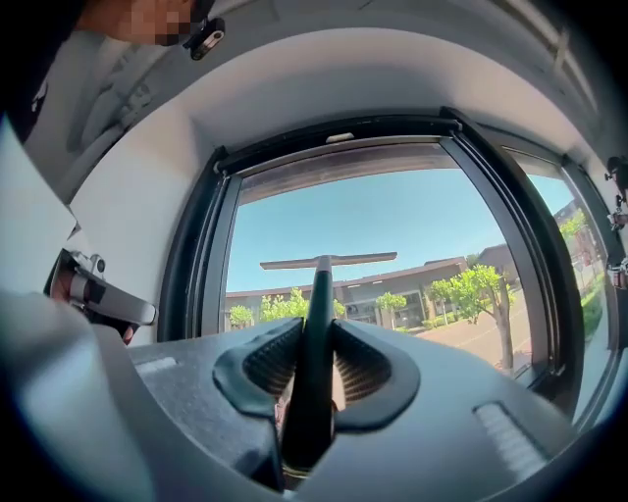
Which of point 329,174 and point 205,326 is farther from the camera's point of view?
point 329,174

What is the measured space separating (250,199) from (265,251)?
207mm

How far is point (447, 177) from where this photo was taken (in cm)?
33.4

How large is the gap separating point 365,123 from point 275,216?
1.210ft

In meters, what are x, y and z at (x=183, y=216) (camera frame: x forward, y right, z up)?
(0.304, -0.348, 0.089)

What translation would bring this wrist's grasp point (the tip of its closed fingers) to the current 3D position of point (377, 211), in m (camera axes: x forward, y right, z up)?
(0.252, 0.162, 0.153)

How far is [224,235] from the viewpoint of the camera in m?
0.366

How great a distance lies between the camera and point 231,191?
0.415 m

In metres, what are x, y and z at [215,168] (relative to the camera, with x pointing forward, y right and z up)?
(0.385, -0.324, 0.263)

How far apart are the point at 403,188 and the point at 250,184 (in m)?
0.496

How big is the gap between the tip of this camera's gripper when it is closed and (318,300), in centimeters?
1.7

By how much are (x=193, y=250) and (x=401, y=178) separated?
22.57 inches

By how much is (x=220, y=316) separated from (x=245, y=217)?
30.0cm

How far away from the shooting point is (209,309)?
0.275 metres

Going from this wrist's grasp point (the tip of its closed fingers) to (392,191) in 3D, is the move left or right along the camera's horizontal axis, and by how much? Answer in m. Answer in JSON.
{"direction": "right", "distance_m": 0.214}

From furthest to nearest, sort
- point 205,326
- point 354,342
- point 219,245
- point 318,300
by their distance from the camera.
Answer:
point 219,245, point 205,326, point 318,300, point 354,342

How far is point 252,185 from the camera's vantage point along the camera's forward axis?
0.477 meters

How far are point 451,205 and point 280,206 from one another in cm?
48.9

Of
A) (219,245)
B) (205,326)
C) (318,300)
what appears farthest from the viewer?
(219,245)

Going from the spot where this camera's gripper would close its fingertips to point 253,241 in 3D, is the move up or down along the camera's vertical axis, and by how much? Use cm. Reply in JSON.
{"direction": "up", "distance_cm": 7.8}

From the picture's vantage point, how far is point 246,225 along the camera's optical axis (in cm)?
43.2

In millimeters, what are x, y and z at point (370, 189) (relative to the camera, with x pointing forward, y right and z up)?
(388, 151, 171)

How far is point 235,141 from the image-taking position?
0.433 metres

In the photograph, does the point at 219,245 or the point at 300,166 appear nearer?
the point at 219,245

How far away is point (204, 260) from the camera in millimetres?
294

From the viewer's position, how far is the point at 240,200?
464mm

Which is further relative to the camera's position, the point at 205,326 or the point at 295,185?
the point at 295,185
